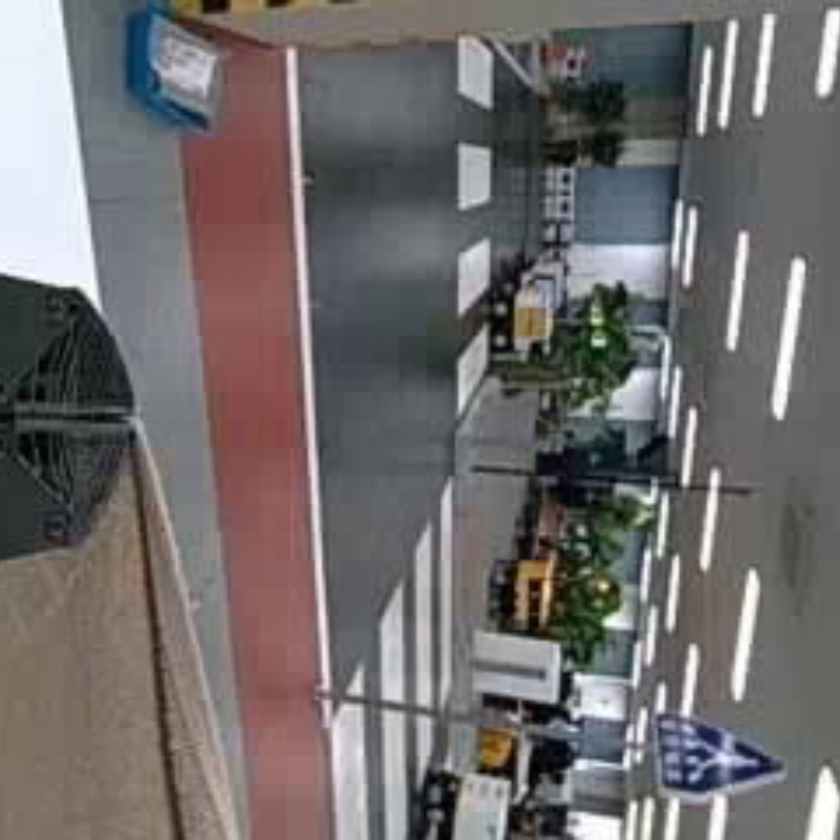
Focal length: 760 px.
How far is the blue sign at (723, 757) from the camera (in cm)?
304.0
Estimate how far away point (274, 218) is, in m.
2.816
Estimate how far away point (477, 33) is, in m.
2.465
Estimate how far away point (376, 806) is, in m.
4.892
